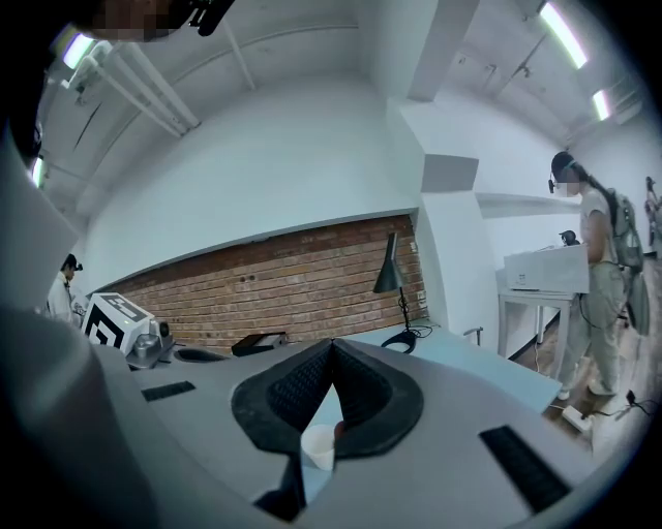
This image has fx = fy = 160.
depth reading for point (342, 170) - 0.846 m
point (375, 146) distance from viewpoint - 0.863 m
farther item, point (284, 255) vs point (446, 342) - point (284, 255)
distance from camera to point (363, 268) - 0.930 m
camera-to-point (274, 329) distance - 0.899 m
